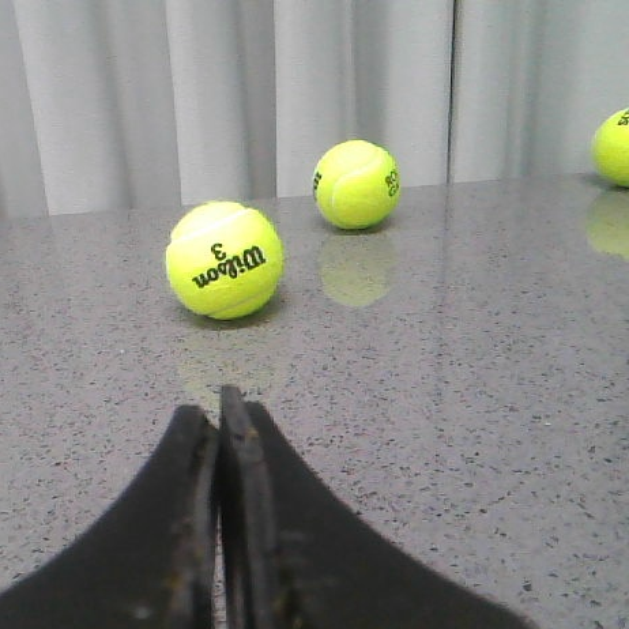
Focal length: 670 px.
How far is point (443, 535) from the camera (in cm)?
22.1
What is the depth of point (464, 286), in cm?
41.2
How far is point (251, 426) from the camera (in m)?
0.107
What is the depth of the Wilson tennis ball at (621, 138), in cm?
54.5
